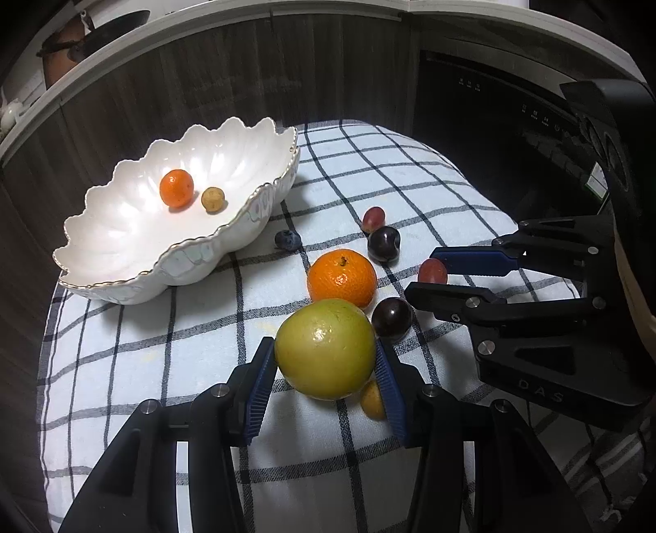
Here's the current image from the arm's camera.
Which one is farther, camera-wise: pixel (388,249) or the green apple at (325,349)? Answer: Looks like pixel (388,249).
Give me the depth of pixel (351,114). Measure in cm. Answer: 61.5 cm from the camera.
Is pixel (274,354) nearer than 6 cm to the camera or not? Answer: No
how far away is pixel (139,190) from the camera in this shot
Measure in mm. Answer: That's 258 mm.
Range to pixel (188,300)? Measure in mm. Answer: Roughly 184 mm from the viewpoint.
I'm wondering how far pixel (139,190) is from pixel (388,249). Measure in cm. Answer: Close to 32.5 cm.
